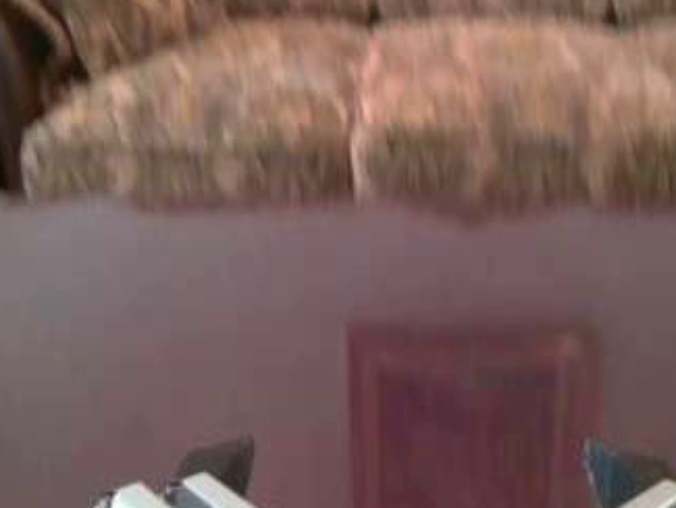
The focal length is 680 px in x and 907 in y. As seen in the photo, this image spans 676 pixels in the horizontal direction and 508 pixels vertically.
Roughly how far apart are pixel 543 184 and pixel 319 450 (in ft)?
2.061

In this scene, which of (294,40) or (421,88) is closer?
(421,88)

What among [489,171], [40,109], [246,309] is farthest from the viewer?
[40,109]

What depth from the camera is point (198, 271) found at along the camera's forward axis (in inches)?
23.15

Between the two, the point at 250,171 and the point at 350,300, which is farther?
the point at 250,171

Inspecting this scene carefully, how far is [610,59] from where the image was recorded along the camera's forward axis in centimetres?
121.4

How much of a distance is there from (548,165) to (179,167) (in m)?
0.569

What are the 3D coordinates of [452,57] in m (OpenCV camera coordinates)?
(0.216, -0.277, 1.252)

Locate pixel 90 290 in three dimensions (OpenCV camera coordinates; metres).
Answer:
(-0.204, 0.022, 0.572)

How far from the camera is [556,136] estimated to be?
3.270 ft

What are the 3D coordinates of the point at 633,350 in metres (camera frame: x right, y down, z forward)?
(0.211, 0.051, 0.471)

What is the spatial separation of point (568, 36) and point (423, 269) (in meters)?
0.948

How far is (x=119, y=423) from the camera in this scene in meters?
0.443

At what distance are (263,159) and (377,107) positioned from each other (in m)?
0.192

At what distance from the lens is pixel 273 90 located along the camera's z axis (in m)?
1.129

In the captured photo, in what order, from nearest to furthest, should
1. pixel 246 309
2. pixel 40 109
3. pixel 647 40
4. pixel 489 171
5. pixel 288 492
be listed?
pixel 288 492 → pixel 246 309 → pixel 489 171 → pixel 40 109 → pixel 647 40

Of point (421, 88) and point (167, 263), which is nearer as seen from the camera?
point (167, 263)

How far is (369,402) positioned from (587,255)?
251mm

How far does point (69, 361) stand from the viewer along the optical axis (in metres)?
0.497

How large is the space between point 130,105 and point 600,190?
29.13 inches

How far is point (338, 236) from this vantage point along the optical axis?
24.39 inches

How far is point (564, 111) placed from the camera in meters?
1.022

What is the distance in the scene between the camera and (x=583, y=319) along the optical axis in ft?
1.657
